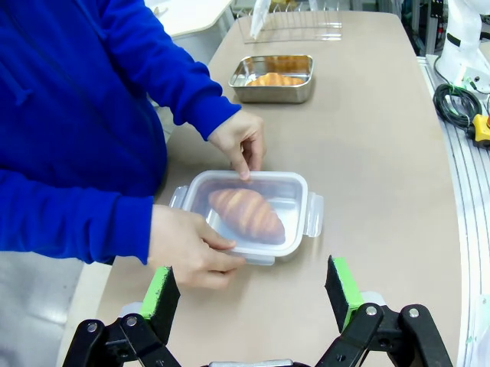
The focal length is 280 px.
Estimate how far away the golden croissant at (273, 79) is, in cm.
63.7
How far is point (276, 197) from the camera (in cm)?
45.6
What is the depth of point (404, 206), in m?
0.40
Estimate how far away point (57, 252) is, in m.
0.30
